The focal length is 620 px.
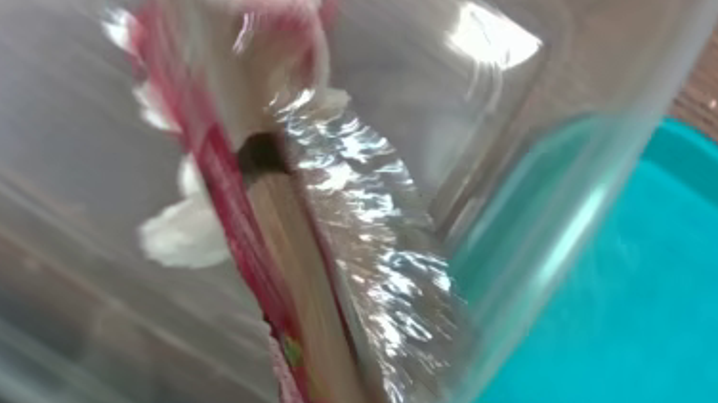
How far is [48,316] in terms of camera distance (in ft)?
0.82

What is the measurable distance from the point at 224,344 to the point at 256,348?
13mm

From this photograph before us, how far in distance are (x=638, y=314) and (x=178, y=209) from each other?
0.19 metres

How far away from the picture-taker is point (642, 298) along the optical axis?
248 mm

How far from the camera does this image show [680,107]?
25.0 cm

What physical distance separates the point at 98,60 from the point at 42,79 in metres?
0.02

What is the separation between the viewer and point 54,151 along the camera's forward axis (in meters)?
0.25

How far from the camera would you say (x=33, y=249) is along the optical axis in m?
0.25

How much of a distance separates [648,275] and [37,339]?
0.25 m

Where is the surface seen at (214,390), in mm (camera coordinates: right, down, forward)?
(-59, 78, 248)

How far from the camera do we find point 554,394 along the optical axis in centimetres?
24.8

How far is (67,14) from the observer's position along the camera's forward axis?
24.6 centimetres

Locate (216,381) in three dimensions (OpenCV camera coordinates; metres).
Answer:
(-0.059, 0.074, 0.248)

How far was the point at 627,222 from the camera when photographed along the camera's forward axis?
9.75 inches

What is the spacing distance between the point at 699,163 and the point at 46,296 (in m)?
0.27

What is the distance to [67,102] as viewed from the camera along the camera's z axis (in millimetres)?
246

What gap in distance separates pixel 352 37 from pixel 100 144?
4.25 inches

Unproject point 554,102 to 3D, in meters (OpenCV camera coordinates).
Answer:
(0.073, -0.037, 0.238)
